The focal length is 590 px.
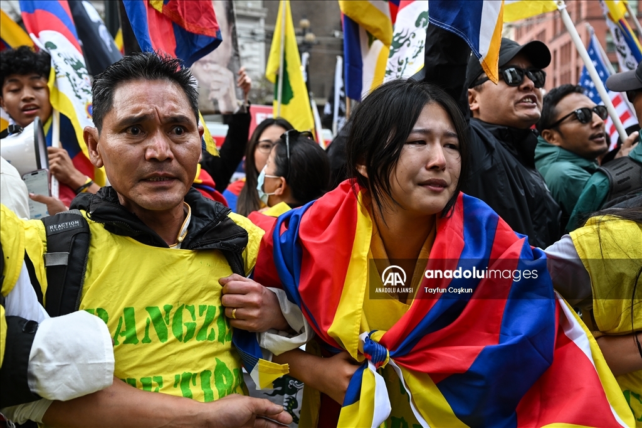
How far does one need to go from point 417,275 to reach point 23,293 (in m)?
1.23

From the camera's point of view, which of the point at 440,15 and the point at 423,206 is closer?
the point at 423,206

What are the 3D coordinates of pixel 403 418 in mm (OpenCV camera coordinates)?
(277, 686, 1979)

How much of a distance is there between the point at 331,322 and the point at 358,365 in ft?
0.57

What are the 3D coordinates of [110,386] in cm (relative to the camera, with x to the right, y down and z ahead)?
(-60, 49, 168)

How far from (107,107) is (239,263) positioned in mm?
679

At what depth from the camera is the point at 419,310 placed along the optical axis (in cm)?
186

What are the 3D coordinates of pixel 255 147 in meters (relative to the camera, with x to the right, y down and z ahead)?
(-0.52, -0.53, 4.68)

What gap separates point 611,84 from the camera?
8.86 feet

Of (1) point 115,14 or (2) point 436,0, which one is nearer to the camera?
(2) point 436,0

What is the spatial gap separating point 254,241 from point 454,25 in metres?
1.34

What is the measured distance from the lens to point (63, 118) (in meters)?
3.99

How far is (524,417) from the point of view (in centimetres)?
181

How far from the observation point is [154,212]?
2.01m

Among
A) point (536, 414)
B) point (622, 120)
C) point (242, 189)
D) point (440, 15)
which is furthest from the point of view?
point (622, 120)

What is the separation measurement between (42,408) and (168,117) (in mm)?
931

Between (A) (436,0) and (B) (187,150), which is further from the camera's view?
(A) (436,0)

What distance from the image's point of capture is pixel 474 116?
3.46m

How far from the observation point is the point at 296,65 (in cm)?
598

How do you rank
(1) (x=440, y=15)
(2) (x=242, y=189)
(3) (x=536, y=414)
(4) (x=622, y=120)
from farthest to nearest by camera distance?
(4) (x=622, y=120) > (2) (x=242, y=189) > (1) (x=440, y=15) > (3) (x=536, y=414)

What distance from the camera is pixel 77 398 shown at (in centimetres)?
166

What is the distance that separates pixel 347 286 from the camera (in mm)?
1931

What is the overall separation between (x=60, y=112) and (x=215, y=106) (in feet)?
3.42
